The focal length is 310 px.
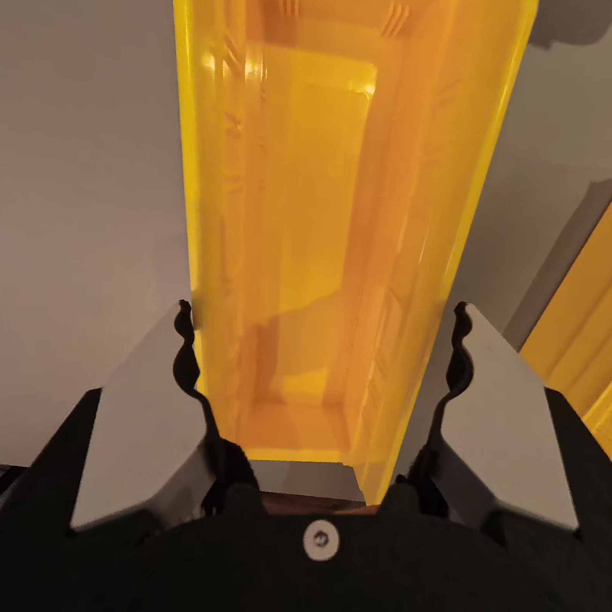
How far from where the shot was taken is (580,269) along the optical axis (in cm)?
26.9

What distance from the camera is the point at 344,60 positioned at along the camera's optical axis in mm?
192

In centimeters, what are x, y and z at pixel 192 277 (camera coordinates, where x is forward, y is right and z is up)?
(13.6, -4.7, 1.1)

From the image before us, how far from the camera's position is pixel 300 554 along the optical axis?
46mm

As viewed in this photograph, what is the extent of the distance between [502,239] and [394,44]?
7.05 inches

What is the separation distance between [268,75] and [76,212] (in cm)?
18.7

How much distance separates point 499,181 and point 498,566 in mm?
291

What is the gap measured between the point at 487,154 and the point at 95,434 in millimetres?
153

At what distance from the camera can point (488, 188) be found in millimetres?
259

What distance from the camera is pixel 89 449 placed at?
0.069 meters

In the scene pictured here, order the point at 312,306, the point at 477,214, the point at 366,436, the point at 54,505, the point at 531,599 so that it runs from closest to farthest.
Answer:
1. the point at 531,599
2. the point at 54,505
3. the point at 366,436
4. the point at 312,306
5. the point at 477,214

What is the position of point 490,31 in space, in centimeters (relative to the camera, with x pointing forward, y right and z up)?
(11.7, 6.9, 10.1)

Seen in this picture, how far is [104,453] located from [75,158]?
26.5 cm

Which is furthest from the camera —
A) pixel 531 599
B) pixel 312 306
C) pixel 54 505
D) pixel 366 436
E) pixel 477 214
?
pixel 477 214

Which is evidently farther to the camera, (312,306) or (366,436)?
(312,306)

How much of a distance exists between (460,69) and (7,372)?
0.435m

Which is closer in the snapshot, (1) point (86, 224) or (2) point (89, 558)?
(2) point (89, 558)

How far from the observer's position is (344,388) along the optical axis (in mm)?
257

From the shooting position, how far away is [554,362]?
265mm

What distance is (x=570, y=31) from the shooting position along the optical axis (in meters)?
0.221

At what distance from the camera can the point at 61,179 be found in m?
0.258

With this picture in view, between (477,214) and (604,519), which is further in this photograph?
(477,214)

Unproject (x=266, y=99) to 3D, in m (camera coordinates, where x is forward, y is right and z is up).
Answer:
(0.197, -0.022, 0.122)
